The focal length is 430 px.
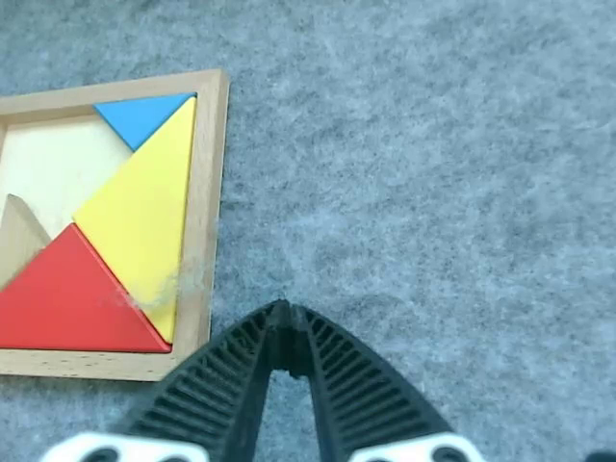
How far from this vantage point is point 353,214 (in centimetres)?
15.7

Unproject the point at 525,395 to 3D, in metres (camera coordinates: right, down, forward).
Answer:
(0.061, 0.049, 0.131)

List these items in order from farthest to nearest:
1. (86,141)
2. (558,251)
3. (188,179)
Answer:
1. (86,141)
2. (188,179)
3. (558,251)

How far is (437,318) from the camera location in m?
0.142

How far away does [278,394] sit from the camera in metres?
0.146

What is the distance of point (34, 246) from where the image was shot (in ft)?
0.578

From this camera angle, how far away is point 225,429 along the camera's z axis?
0.078m

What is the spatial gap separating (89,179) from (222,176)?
59 millimetres

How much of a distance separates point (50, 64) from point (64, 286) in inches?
4.61

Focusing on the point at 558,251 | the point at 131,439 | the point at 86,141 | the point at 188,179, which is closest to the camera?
the point at 131,439

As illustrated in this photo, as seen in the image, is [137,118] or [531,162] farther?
[137,118]

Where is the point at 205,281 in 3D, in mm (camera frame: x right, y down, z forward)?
(-42, 19, 160)

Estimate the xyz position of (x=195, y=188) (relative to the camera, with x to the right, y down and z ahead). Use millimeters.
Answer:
(-47, -16, 164)

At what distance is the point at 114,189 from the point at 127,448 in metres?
0.124

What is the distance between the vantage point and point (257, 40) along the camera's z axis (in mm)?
188

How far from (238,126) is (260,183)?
28mm

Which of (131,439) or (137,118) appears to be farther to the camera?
(137,118)

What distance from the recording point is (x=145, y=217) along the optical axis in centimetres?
16.4

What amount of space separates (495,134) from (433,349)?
78 millimetres

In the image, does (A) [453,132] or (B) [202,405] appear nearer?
(B) [202,405]

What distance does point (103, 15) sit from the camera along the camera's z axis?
211mm

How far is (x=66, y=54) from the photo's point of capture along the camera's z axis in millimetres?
210
